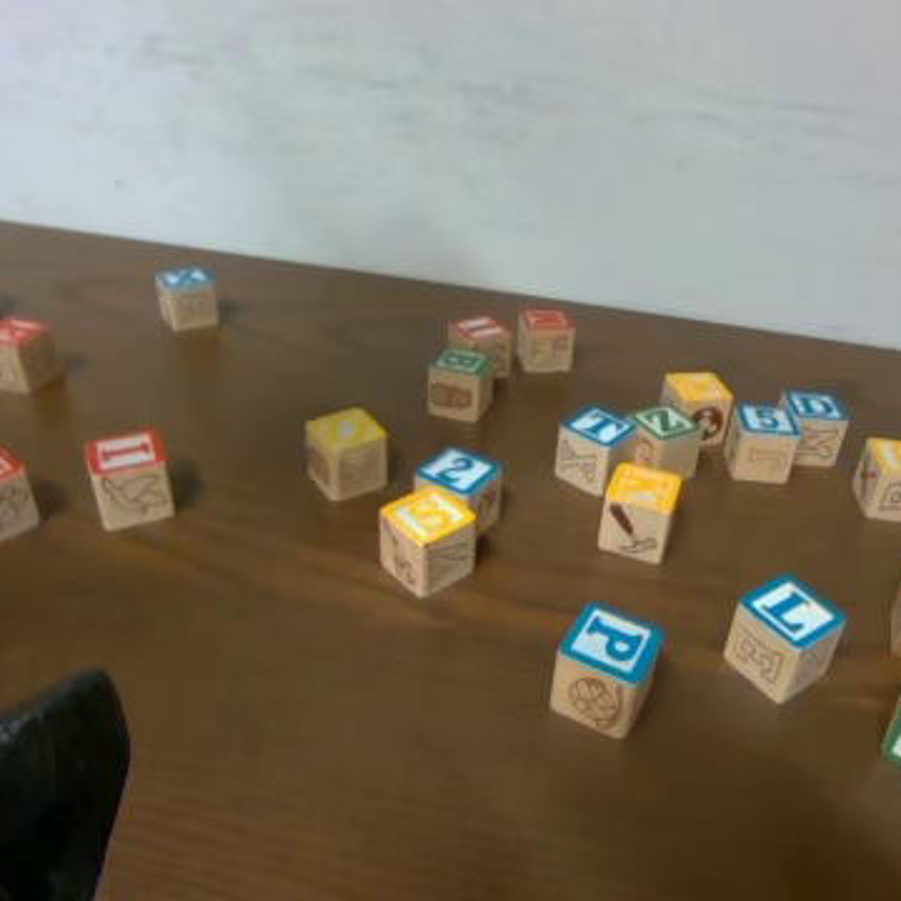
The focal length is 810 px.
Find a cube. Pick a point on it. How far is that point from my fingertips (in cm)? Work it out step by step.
Where the fingertips would meet: pixel (526, 745), depth ≈ 9.5 cm
Cube: pixel (604, 666), depth ≈ 27.9 cm
Forward = object depth − fingertip depth = 27.9 − 9.5 = 18.4 cm
Right of the fingertips ≈ 2.7 cm
Down from the fingertips ≈ 4.1 cm
Straight-line distance = √(forward² + right² + down²) = √(18.4² + 2.7² + 4.1²) = 19.0 cm
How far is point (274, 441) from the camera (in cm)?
43.0
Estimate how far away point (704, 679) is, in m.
0.318
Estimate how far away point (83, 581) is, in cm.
33.4
